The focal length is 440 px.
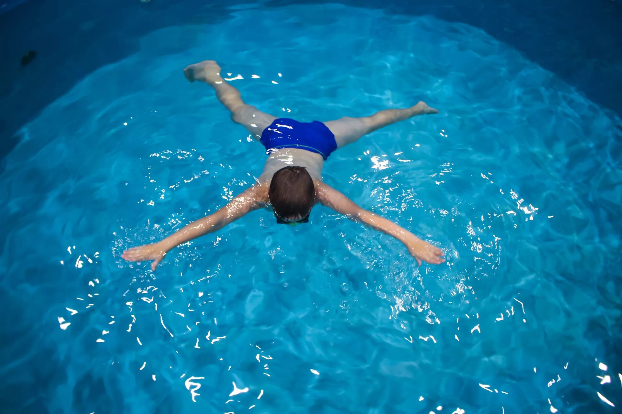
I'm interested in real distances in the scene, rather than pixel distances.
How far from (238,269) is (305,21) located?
3.41m

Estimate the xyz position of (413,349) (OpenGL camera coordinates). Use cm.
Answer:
(77, -107, -327)

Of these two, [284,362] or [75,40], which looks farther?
[75,40]

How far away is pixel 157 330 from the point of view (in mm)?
3330

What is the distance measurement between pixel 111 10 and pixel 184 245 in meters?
3.56

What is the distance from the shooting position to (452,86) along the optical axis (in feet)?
15.8

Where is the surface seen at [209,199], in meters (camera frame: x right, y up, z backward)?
(-0.91, 0.07, -3.90)

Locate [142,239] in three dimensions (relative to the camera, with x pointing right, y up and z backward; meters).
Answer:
(-1.41, -0.27, -3.64)

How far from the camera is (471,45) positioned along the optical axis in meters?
5.17

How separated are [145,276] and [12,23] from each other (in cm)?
370

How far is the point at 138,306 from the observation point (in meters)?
3.40

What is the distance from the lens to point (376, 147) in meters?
4.29

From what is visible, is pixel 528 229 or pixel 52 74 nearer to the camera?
pixel 528 229

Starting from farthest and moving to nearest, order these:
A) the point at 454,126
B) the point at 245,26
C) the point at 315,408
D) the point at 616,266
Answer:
the point at 245,26 > the point at 454,126 > the point at 616,266 > the point at 315,408

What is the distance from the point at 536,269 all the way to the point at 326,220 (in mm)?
1814

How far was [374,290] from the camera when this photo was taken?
3.44 meters

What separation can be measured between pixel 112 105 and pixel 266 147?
2050mm

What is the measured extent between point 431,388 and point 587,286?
1.62 metres

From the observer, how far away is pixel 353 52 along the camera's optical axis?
5.09 metres

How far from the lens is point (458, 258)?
11.7 feet

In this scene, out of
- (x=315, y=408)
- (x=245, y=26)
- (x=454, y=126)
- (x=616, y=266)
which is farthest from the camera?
(x=245, y=26)

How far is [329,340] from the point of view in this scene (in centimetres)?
331

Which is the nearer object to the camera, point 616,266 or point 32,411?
point 32,411
